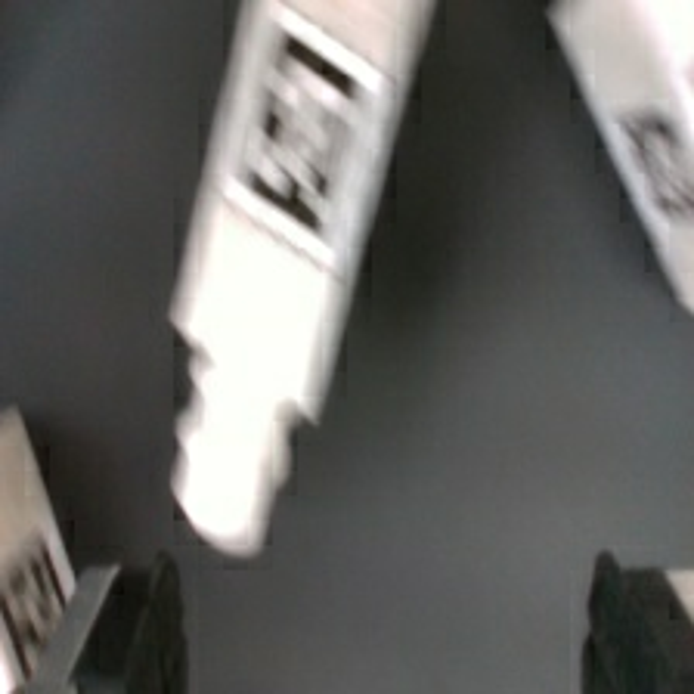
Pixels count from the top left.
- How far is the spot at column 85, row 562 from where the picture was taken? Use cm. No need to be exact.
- 14 cm
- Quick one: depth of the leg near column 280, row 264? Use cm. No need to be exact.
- 11 cm
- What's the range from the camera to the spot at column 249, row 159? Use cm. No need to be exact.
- 10 cm
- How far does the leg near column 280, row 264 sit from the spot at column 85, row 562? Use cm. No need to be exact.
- 9 cm
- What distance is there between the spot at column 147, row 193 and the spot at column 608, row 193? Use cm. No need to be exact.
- 13 cm
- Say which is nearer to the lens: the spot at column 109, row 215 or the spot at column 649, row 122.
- the spot at column 649, row 122
